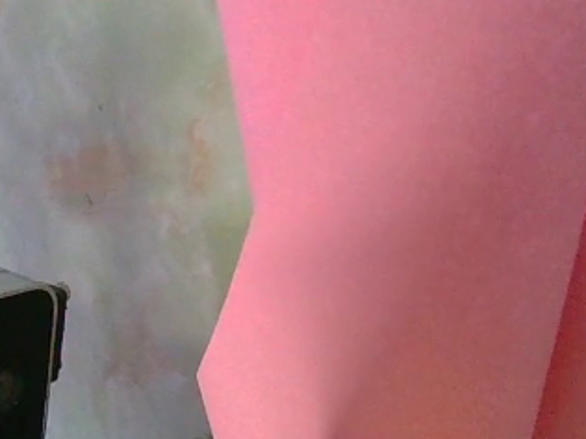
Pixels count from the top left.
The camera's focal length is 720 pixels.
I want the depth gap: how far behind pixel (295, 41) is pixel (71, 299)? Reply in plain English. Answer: 122 millimeters more distance.
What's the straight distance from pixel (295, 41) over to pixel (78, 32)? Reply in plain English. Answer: My estimate is 92 millimeters.
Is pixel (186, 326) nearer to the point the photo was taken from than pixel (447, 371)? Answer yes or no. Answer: no
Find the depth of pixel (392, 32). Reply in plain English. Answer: About 89 millimeters from the camera.
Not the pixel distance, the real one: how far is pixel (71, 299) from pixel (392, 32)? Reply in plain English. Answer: Approximately 169 millimeters.
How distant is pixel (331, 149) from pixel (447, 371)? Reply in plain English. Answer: Close to 34 millimeters.
